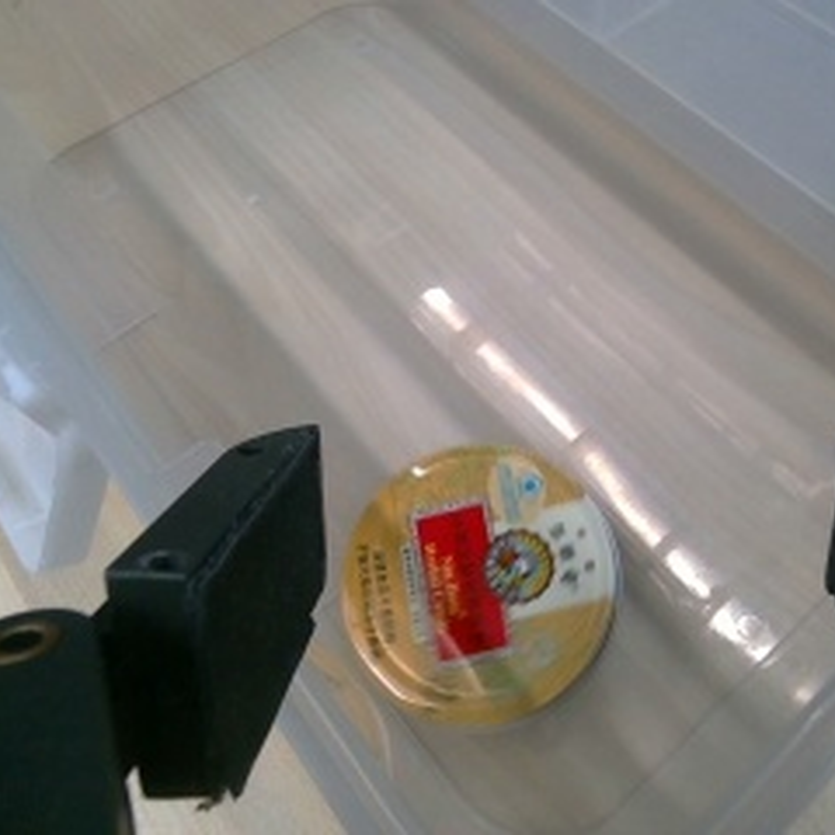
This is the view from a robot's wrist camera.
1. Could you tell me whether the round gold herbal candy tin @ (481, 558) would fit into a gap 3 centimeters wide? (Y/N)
N
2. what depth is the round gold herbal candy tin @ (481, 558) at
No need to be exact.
About 8 inches from the camera.
